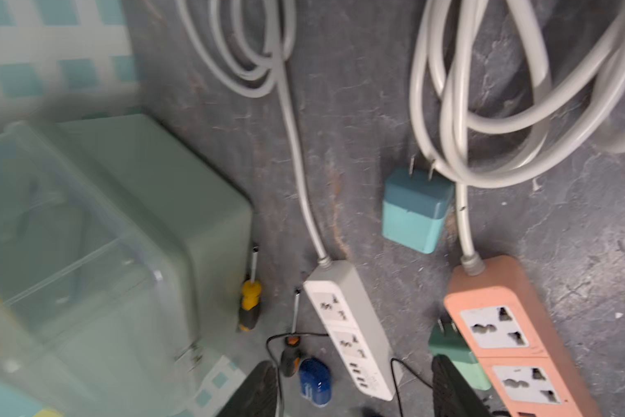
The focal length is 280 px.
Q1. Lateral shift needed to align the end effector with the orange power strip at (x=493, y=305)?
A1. right: 9.2 cm

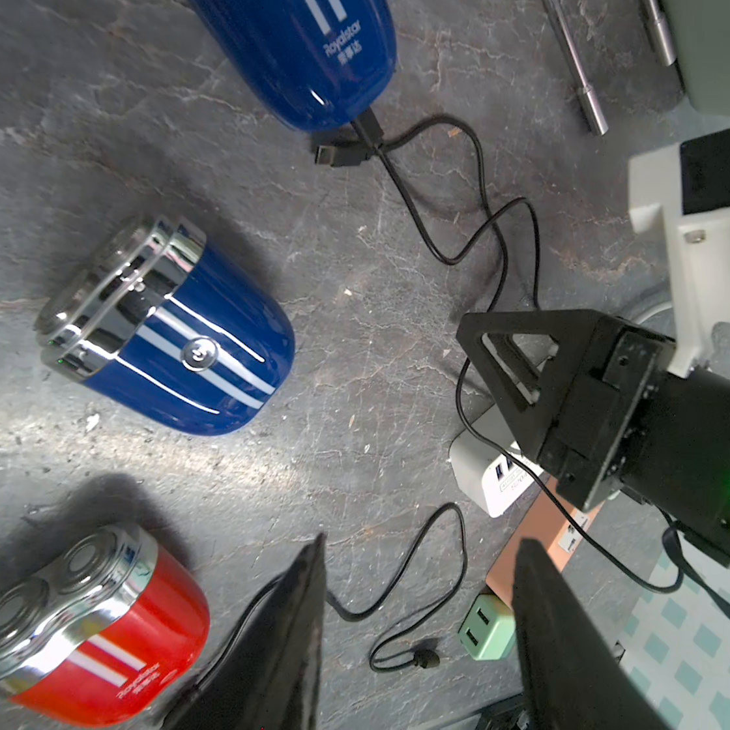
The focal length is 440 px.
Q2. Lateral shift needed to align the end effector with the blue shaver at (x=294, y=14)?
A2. left: 3.5 cm

